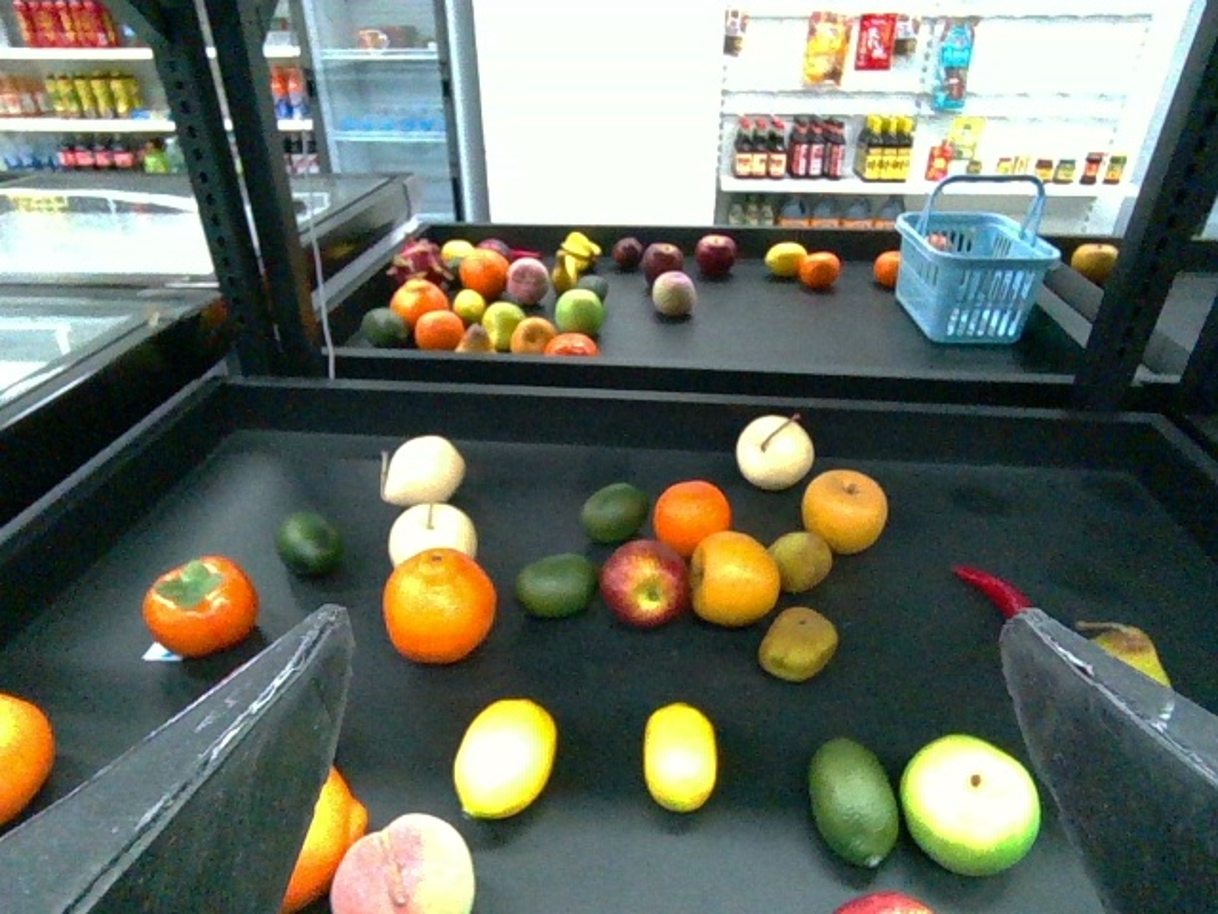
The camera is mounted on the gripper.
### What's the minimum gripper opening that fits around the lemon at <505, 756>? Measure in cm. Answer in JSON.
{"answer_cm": 7.1}

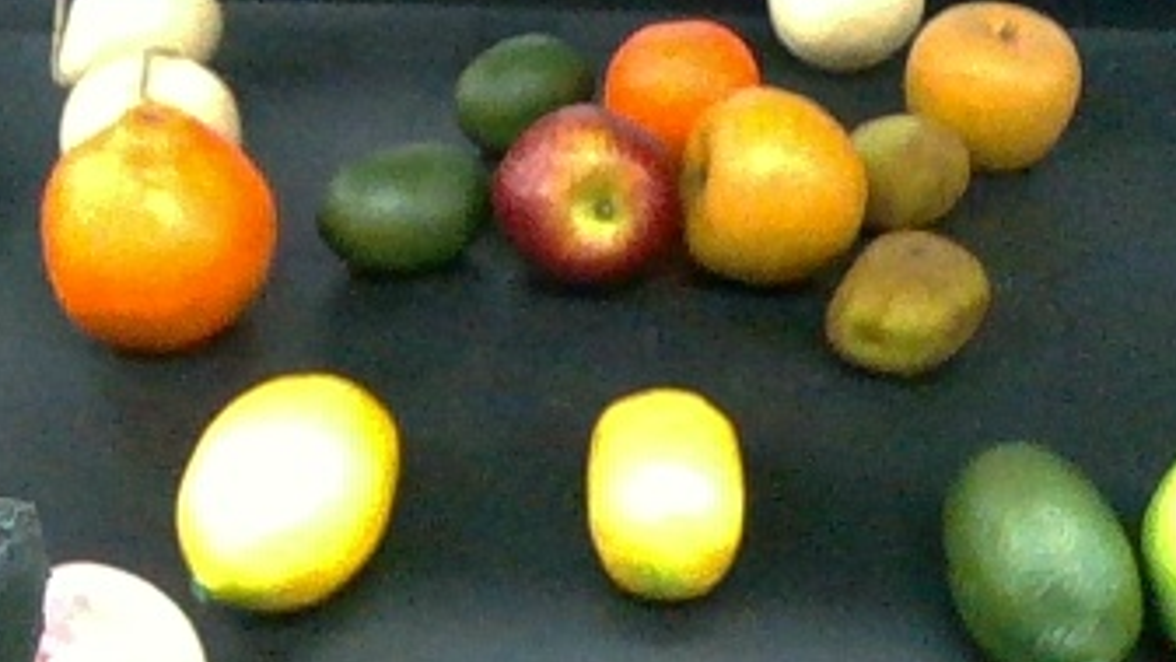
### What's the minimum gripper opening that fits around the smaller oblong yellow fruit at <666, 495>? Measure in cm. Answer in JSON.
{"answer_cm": 5.7}

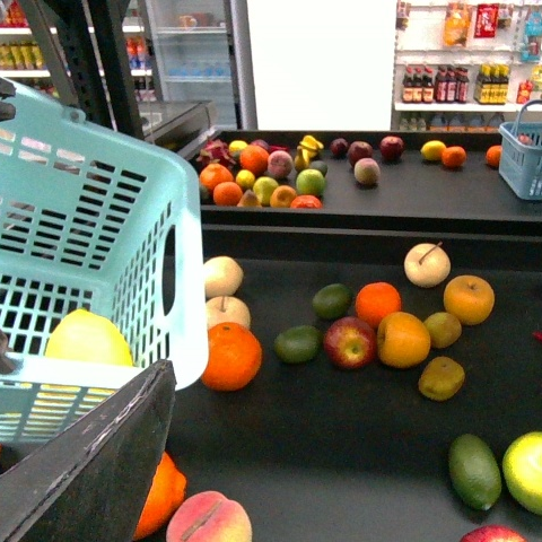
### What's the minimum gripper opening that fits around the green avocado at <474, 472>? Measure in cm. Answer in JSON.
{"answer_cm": 5.5}

